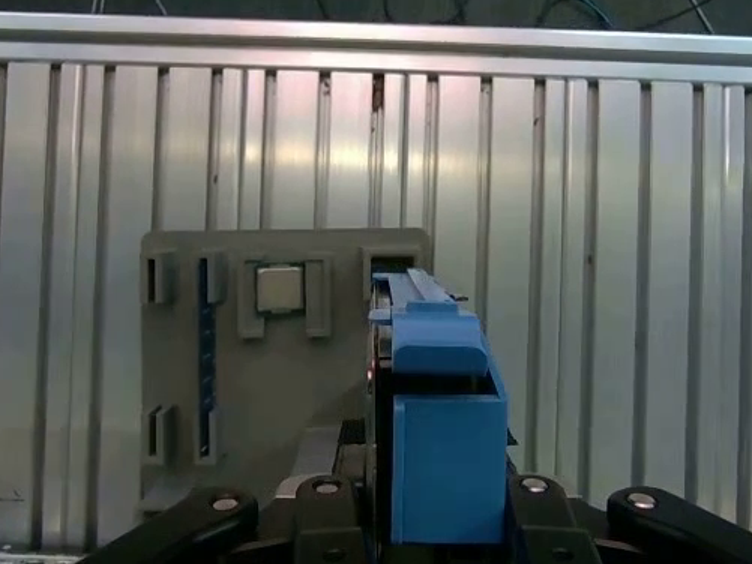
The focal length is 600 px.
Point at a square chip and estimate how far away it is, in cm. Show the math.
Location: (281, 290)
Endpoints: (279, 264), (279, 314)
Size in pixels = 314 - 264 = 50 px
Physical size ≈ 3.5 cm
Distance from the camera = focal length * physical size / size in pixels = 600 * 3.5 / 50 = 42.0 cm
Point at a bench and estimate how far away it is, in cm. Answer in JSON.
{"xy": [655, 228], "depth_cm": 44.1}
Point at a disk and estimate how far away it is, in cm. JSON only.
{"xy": [437, 438], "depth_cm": 11.0}
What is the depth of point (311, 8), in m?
1.287
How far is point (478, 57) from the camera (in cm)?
44.3
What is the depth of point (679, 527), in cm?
10.1
